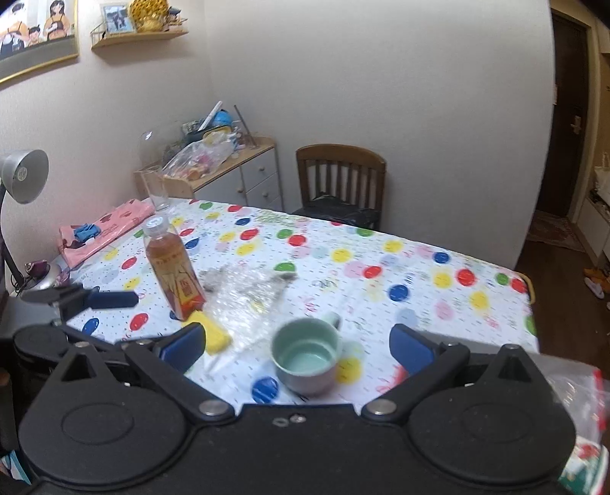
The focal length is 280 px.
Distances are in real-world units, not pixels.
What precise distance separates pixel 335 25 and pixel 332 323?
118.8 cm

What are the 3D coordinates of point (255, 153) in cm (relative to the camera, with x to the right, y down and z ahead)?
(-20.2, -48.4, 122.0)

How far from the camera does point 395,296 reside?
47.7cm

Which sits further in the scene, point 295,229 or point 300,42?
point 300,42

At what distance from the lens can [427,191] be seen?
1.15 meters

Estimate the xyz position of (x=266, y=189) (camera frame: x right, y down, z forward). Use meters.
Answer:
(-0.163, -0.346, 1.351)

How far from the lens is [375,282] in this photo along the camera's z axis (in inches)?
20.04

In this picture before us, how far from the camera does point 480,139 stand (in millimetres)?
912

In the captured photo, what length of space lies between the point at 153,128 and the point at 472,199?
1.44 meters

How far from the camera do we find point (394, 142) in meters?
1.10

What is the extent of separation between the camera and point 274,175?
1.40 m

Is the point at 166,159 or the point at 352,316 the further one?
the point at 166,159

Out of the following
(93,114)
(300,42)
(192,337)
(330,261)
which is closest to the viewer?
(192,337)

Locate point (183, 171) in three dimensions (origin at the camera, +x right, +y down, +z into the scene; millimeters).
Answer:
(-436, -331, 969)

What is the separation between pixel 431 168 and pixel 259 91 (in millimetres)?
882

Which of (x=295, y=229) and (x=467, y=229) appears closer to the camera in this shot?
(x=295, y=229)

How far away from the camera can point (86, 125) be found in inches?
29.06

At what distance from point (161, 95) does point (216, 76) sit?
0.36 meters

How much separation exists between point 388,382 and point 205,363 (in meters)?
0.27

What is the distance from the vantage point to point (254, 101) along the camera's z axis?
124.7 cm

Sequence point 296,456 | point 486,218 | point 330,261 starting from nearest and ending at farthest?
1. point 296,456
2. point 330,261
3. point 486,218

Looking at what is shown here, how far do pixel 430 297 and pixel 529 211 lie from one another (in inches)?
38.49

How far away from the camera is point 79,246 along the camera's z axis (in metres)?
0.72
